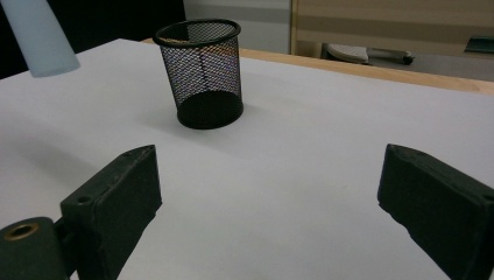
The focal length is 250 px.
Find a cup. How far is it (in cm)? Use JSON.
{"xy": [198, 42], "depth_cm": 22.9}
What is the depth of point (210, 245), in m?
0.179
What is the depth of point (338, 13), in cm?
128.4
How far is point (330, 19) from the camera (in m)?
1.323
